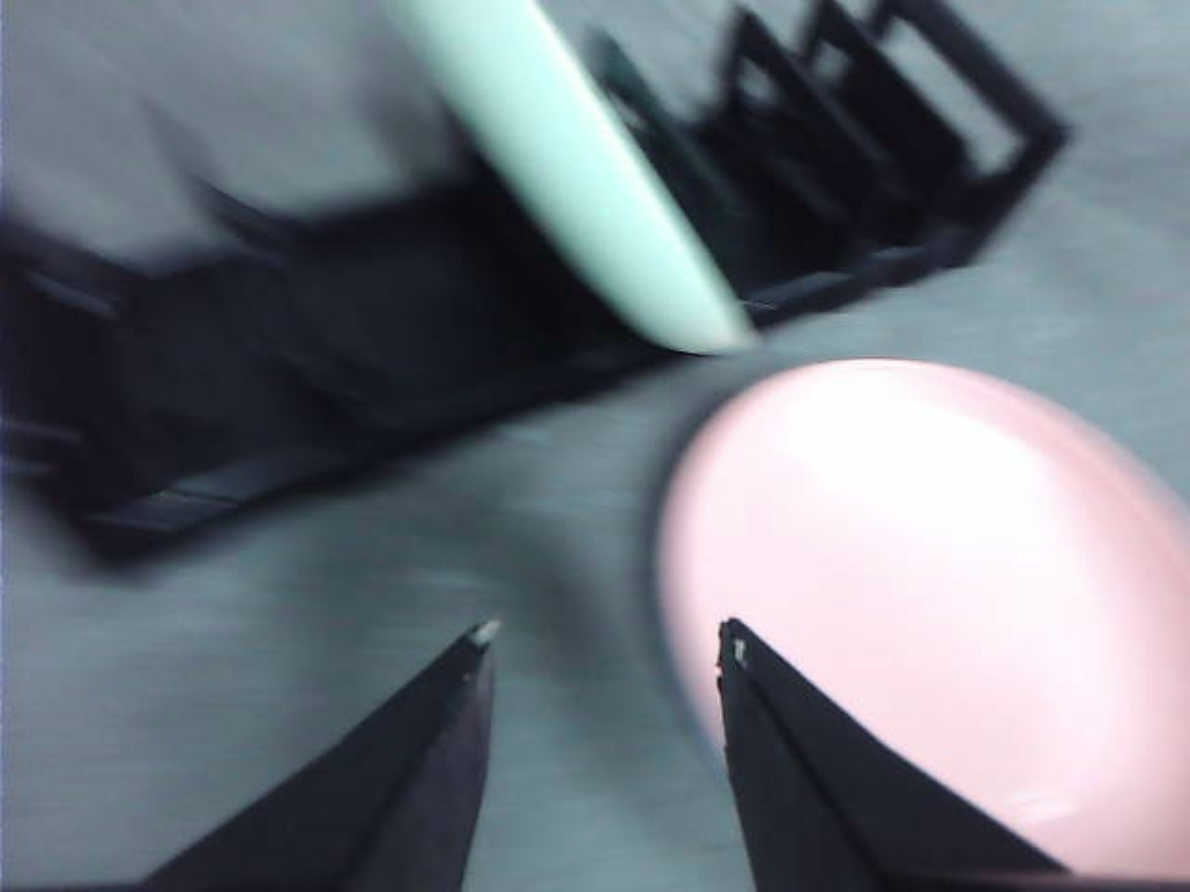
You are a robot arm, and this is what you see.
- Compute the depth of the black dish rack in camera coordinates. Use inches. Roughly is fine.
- Approx. 11 inches
